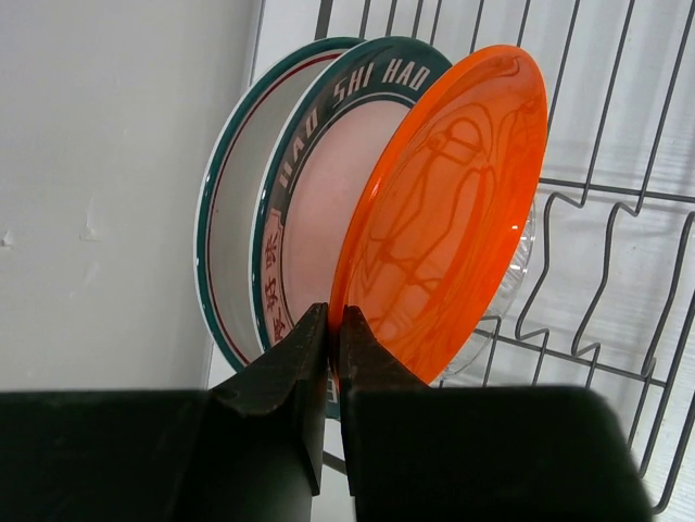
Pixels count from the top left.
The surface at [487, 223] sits 21.6 cm from the camera.
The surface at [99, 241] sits 35.4 cm from the camera.
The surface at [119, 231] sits 36.9 cm from the camera.
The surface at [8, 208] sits 29.2 cm from the camera.
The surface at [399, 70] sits 20.8 cm from the camera.
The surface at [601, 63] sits 27.7 cm from the camera.
